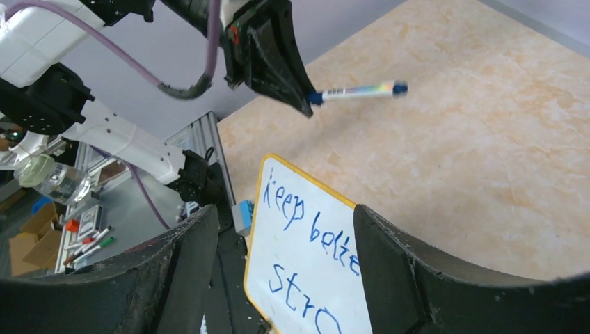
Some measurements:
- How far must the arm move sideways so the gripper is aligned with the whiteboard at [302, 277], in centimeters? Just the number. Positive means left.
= -1.4
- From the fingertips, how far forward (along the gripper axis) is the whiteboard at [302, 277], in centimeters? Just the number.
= 7.1
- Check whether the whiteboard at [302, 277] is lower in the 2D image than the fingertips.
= yes
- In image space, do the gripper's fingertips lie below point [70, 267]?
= no
